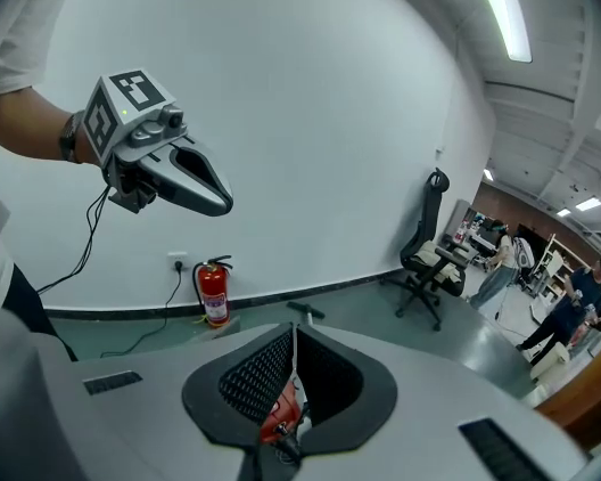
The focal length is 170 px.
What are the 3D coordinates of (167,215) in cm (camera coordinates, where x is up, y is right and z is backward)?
(9.9, -54.5, -59.5)

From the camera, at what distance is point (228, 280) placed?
2.918ft

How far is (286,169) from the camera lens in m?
0.723

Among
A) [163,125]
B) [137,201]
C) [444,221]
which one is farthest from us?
[444,221]

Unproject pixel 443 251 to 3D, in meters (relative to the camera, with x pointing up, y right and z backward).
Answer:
(-0.077, 0.979, -0.988)

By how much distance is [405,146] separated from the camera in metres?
0.930

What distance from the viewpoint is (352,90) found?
0.634 metres

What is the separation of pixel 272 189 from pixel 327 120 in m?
0.404

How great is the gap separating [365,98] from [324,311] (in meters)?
1.313

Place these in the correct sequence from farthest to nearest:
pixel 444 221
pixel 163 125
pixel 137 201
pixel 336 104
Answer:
pixel 444 221 → pixel 336 104 → pixel 137 201 → pixel 163 125

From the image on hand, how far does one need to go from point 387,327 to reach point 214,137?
1.538 m

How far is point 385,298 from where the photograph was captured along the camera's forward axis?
1.436 metres

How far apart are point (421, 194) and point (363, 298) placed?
3.298 ft

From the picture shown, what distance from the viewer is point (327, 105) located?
0.636 m

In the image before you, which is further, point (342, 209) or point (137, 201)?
point (342, 209)

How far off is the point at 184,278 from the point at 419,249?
1.549 meters

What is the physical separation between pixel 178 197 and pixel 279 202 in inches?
25.54

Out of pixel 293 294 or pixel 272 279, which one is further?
pixel 293 294

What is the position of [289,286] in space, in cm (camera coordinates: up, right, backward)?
(-30.8, -7.1, -112.1)

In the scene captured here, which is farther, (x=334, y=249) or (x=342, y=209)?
(x=334, y=249)

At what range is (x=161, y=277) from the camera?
2.281ft

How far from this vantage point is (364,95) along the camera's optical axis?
666mm

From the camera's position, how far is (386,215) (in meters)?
1.181
